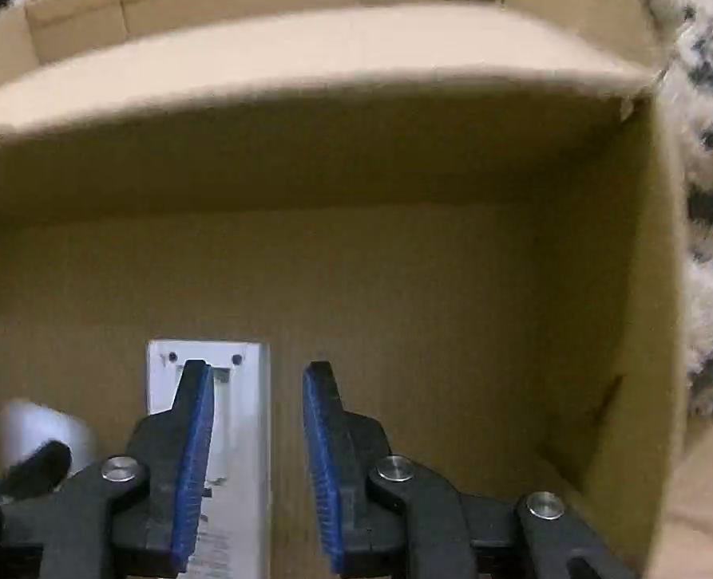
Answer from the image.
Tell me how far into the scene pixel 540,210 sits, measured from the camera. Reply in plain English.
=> Seen from the camera, pixel 540,210 lies at a depth of 175 mm.
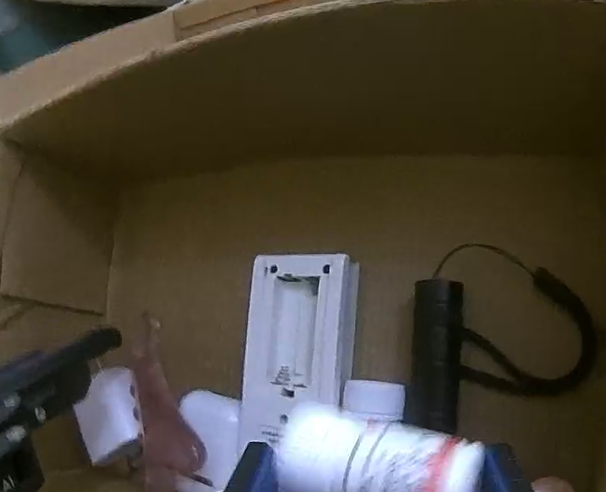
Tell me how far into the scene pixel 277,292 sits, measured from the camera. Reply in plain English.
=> Seen from the camera, pixel 277,292 lies at a depth of 208 mm.
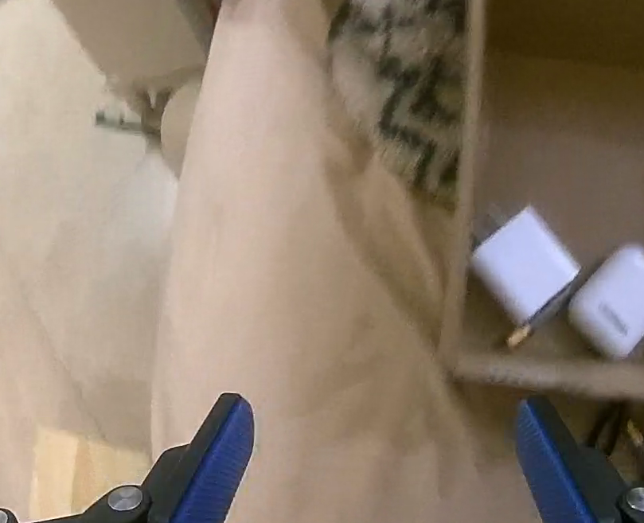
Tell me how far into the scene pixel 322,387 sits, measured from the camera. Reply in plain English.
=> Seen from the camera, pixel 322,387 lies at a depth of 244 mm.
